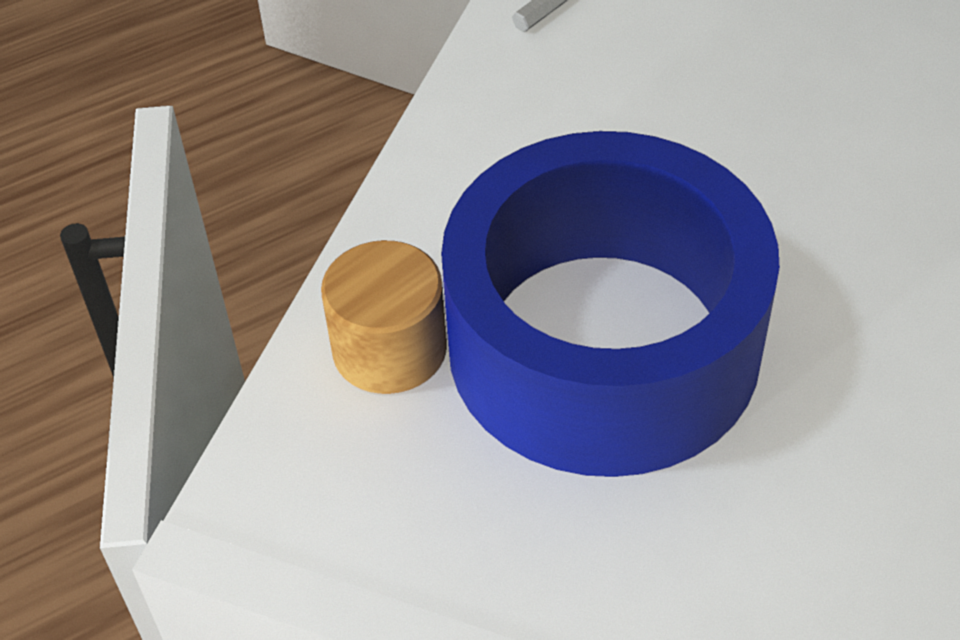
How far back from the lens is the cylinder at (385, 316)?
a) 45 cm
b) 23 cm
a
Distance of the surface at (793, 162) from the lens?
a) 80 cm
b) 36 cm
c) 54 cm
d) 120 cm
c
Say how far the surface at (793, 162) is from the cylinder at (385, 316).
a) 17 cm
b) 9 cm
a
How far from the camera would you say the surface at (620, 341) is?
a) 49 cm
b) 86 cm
a
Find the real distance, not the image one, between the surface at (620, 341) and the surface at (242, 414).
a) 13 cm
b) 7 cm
a
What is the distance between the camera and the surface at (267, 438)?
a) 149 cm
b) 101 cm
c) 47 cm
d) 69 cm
c
